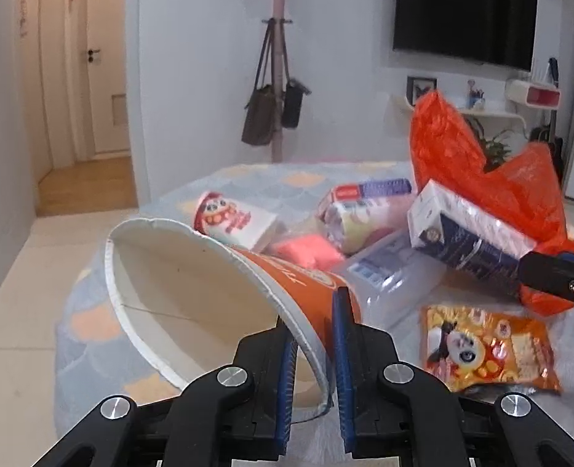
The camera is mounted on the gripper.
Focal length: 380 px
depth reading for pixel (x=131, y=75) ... 5.2 ft
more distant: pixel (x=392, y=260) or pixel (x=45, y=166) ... Pixel (x=45, y=166)
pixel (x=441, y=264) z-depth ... 1.0 ft
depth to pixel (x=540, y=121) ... 7.0 ft
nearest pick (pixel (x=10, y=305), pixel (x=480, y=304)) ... Pixel (x=480, y=304)
